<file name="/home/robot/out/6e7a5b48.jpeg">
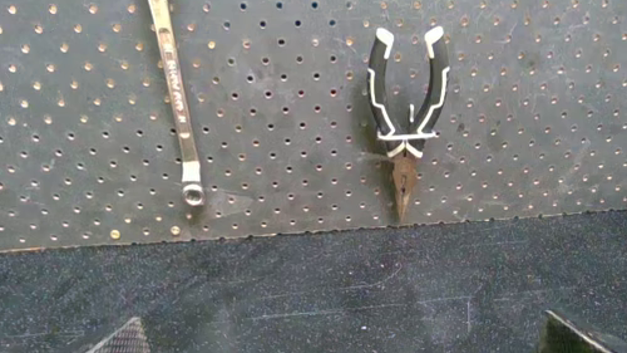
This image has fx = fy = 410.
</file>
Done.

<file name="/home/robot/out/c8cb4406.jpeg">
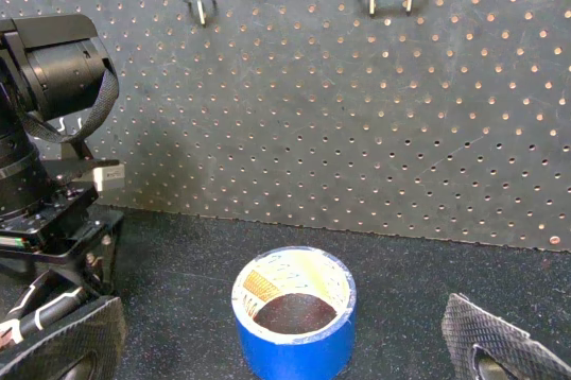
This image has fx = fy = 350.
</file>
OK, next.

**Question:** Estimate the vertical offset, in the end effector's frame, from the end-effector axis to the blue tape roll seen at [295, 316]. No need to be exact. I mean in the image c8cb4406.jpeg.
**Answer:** Down by 15 cm

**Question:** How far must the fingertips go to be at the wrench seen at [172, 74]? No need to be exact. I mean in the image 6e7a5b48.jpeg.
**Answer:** 26 cm

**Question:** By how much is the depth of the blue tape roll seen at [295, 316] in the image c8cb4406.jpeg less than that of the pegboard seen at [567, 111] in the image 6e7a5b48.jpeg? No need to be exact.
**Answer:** 7 cm

